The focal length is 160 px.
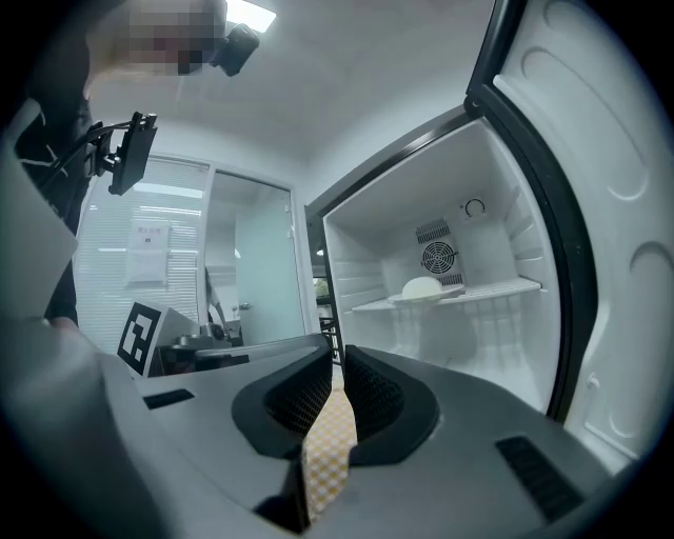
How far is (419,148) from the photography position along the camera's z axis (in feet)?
0.67

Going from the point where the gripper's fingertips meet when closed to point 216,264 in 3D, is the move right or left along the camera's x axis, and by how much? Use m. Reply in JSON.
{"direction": "left", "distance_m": 1.041}

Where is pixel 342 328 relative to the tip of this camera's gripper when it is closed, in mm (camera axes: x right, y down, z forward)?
(20, 87, 247)

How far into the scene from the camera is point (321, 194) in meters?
1.69

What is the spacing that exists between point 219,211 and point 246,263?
57.0 cm

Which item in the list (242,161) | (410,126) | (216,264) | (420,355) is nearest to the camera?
(420,355)

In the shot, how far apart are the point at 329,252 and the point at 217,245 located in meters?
1.34

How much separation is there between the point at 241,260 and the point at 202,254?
1.173 ft

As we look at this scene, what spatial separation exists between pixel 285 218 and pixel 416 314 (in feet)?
5.61

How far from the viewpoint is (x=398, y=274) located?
1.520ft

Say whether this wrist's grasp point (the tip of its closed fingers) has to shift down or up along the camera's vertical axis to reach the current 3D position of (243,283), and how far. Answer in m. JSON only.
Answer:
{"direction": "down", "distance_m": 0.087}

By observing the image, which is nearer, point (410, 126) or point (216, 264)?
point (410, 126)

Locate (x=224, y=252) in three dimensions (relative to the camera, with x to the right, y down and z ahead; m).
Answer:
(-1.008, -0.146, 1.256)

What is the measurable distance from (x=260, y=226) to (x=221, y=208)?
0.42m

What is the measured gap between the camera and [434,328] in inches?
14.99

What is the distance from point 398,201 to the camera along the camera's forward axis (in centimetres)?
34.4

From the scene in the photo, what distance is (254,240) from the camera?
4.823 feet

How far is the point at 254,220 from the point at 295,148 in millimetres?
1250

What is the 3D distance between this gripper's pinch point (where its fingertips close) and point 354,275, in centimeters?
31.0

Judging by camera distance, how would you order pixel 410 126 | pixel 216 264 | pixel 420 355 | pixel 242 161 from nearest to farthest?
pixel 420 355 → pixel 410 126 → pixel 216 264 → pixel 242 161

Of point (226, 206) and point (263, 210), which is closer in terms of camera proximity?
point (226, 206)

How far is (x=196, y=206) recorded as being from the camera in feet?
3.45

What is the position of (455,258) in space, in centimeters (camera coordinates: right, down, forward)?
(29.0, -2.5, 34.0)

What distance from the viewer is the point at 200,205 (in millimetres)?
1080

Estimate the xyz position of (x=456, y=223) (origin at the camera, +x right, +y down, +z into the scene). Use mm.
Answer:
(296, -111, 335)

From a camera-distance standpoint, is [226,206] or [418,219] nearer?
[418,219]

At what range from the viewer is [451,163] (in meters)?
0.22
